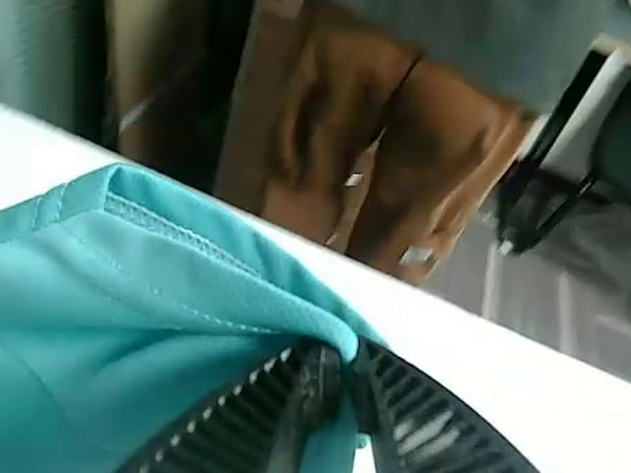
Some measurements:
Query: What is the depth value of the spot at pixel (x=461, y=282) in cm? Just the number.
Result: 174
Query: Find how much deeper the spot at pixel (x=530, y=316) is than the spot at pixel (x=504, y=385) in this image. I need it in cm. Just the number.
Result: 123
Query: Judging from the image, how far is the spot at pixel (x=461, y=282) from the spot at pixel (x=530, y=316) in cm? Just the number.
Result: 22
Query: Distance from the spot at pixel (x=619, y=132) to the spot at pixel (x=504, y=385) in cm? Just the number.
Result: 165
